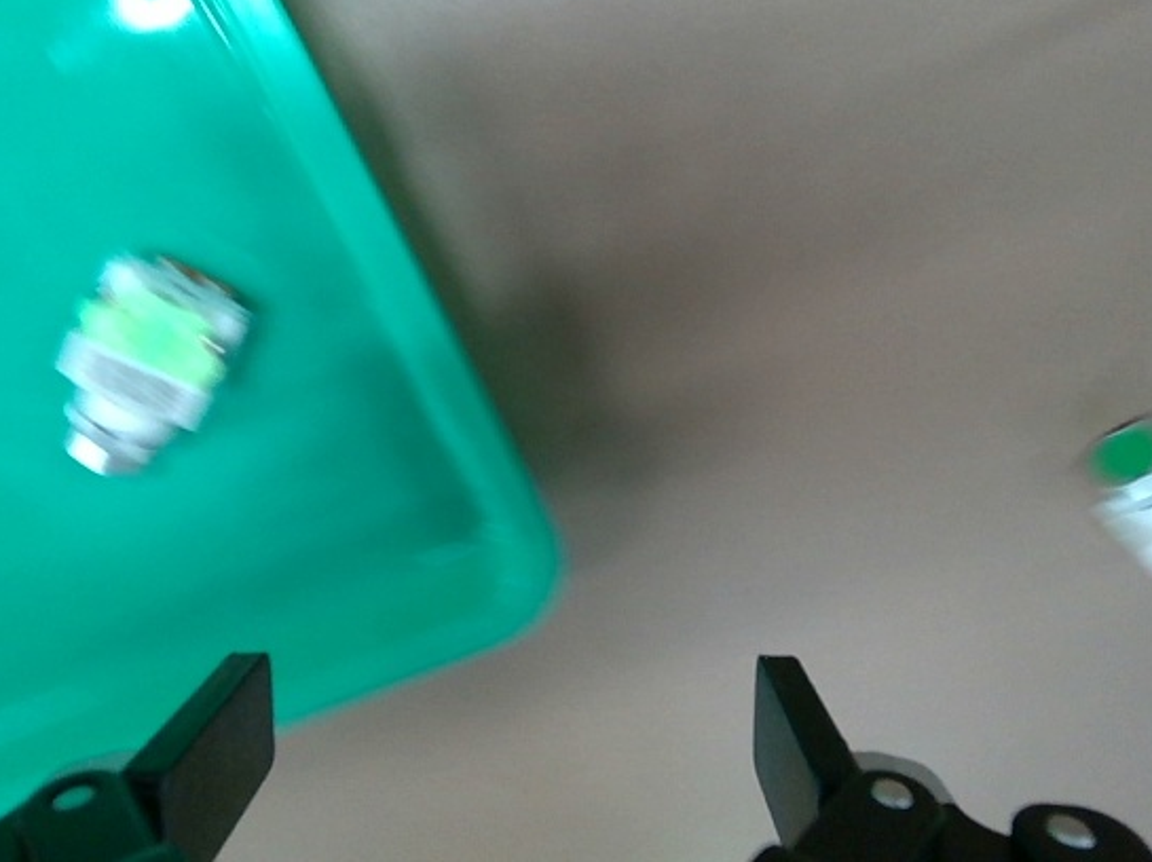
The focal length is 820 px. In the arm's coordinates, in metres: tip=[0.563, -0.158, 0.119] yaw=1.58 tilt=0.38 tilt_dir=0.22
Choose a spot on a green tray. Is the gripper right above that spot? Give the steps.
Green tray: pixel (104, 89)
Spot straight below the gripper: (506, 423)
Offset right in the image ≈ -0.105 m
Offset up in the image ≈ 0.100 m
Image right, in the arm's axes = (cos(yaw), sin(yaw)) = (cos(1.58), sin(1.58)) = (-0.009, 1.000)
Image up, in the arm's axes = (-sin(yaw), cos(yaw)) = (-1.000, -0.009)
Move = offset right × image right + offset up × image up = -0.105 × (-0.009, 1.000) + 0.100 × (-1.000, -0.009) = (-0.099, -0.106) m
Goal = tip + move = (0.563, -0.158) + (-0.099, -0.106) = (0.464, -0.264) m
Distance to move = √((-0.099)² + (-0.106)²) = 0.145 m
Lined up (within 0.02 m)? 0.145 ≥ 0.02, so no
